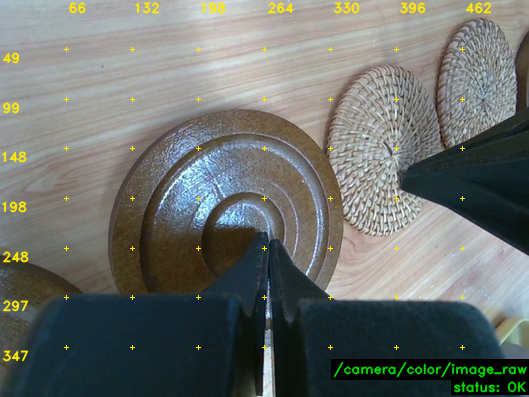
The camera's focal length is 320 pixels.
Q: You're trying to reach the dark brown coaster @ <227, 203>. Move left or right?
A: Left
